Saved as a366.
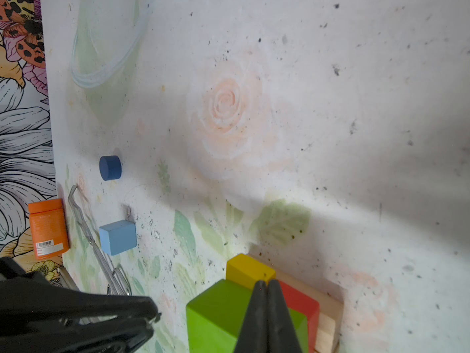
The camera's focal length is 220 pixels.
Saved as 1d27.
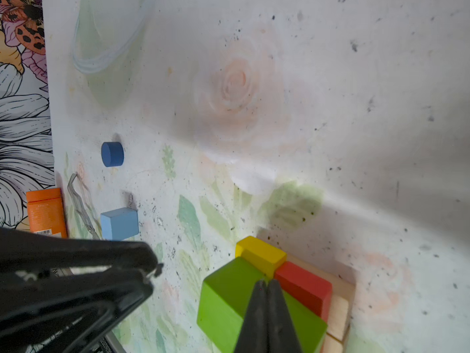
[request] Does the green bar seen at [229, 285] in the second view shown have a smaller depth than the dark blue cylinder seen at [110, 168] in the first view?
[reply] yep
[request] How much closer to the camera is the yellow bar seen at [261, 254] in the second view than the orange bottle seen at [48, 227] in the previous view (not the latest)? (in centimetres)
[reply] 32
